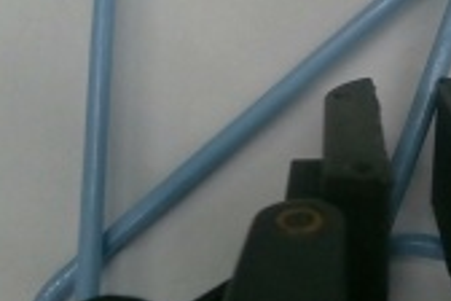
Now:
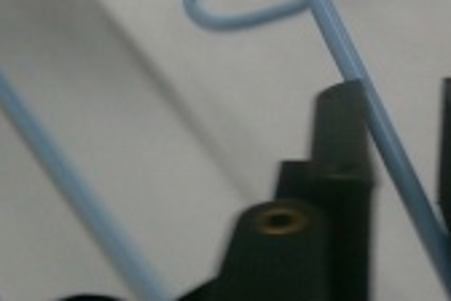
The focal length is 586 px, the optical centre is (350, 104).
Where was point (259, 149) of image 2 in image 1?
out of view
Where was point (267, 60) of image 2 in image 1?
out of view
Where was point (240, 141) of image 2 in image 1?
out of view
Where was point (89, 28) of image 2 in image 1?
out of view
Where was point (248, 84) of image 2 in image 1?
out of view
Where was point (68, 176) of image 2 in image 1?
out of view
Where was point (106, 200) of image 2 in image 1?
out of view
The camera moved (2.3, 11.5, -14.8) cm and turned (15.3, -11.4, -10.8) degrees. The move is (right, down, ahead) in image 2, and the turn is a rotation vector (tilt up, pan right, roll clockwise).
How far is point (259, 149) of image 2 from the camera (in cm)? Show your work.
Match in image 1: out of view, so can't triangulate
Estimated depth ≈ 21.7 cm
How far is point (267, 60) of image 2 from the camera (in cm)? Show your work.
Match in image 1: out of view, so can't triangulate
Estimated depth ≈ 23.6 cm
